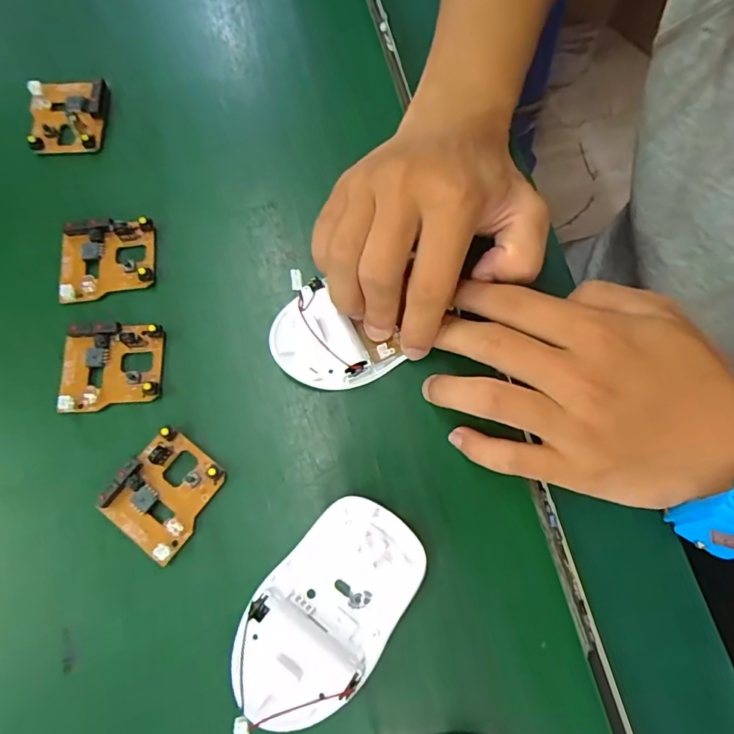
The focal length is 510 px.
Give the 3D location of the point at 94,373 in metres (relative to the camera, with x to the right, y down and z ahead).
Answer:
(-0.139, 0.003, 0.259)

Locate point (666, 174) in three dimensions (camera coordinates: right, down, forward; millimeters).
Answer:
(178, -115, 305)

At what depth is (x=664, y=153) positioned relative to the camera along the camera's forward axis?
297mm

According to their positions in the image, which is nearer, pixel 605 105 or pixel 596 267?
pixel 596 267

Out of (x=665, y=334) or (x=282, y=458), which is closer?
(x=665, y=334)

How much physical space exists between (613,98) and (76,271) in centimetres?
133.7

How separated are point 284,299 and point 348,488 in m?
0.10

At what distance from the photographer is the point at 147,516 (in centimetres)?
23.8

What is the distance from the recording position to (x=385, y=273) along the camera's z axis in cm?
21.5

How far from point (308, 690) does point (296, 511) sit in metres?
0.07

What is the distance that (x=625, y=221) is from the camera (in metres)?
0.41

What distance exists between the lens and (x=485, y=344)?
0.22 m

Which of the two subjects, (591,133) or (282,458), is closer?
(282,458)

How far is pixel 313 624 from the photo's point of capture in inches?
8.74

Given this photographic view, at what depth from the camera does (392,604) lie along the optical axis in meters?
0.22

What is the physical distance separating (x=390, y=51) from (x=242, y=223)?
0.523ft

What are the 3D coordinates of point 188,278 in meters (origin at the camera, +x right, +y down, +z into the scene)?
(-0.098, -0.049, 0.280)

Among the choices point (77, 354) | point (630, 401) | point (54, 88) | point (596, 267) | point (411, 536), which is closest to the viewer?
point (630, 401)

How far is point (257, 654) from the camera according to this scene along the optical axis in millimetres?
216

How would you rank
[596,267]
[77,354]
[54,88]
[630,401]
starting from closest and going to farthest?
[630,401]
[77,354]
[54,88]
[596,267]

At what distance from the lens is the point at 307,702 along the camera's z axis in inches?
8.31

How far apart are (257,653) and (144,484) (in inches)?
3.60

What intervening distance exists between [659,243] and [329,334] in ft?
0.76
